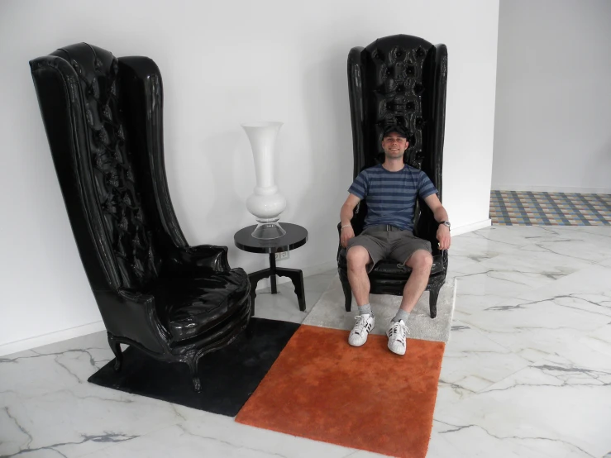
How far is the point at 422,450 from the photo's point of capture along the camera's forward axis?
1.90 metres

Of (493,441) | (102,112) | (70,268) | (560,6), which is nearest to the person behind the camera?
(493,441)

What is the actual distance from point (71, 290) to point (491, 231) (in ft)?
11.0

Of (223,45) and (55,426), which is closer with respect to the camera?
(55,426)

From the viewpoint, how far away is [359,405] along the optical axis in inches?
85.4

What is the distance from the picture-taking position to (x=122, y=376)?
246 centimetres

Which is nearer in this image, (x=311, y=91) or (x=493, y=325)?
(x=493, y=325)

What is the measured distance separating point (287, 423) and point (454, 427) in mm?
684

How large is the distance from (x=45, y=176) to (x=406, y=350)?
6.82ft

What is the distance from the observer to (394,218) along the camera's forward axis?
2906 mm

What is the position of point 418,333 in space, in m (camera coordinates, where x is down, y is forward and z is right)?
(0.57, 2.71, 0.62)

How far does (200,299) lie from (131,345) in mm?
390

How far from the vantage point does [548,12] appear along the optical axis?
505 cm

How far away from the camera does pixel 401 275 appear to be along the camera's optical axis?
2.69 m

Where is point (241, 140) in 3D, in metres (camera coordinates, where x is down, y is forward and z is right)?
(-0.56, 3.11, -0.40)

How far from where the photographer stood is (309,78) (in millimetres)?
3270

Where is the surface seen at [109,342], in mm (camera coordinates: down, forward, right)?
(561, 2449, -967)

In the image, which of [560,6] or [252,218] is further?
[560,6]

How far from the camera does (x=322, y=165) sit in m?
3.46

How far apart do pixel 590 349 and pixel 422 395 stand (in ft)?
3.27

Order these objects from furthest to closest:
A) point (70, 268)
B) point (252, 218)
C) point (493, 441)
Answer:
point (252, 218), point (70, 268), point (493, 441)

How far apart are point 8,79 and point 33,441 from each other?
1665 millimetres

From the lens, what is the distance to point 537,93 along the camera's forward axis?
5.31 m
